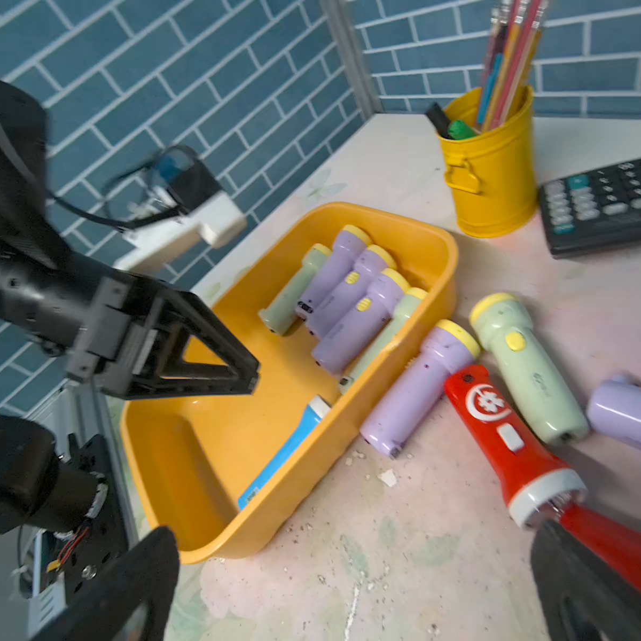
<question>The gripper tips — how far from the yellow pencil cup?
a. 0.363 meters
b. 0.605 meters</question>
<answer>a</answer>
